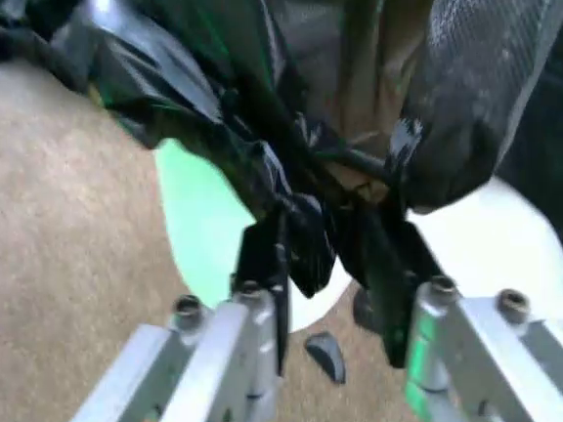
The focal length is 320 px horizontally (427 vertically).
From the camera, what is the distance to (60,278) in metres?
0.41

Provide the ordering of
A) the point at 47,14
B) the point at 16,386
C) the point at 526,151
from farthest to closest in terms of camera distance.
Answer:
the point at 47,14 > the point at 526,151 > the point at 16,386

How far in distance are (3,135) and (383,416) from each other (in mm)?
665

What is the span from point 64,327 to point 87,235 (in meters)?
0.11

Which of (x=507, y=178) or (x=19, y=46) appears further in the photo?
(x=19, y=46)

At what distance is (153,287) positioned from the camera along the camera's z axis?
17.26 inches

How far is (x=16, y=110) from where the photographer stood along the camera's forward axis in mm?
542

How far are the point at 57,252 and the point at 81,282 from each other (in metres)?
0.05

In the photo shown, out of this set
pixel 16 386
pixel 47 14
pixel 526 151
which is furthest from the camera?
pixel 47 14

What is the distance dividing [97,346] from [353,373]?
344mm

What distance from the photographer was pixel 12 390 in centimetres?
33.3

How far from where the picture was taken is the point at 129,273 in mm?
442

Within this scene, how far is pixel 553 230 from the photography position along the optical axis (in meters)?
0.41

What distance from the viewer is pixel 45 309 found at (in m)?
0.39

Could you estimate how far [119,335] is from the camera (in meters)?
0.39

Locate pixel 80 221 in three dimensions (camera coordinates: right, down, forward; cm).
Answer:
(-29.3, 1.1, 46.7)

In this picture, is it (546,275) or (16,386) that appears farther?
(546,275)

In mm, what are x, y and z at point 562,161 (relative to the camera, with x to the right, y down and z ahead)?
(355, -47, 391)

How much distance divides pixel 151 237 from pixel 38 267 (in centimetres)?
14.0

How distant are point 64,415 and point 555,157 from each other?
61.5 centimetres

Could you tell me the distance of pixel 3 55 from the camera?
1.889ft

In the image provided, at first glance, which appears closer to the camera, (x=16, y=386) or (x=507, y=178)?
(x=16, y=386)

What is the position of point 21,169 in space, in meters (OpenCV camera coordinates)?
(-0.392, -0.047, 0.484)
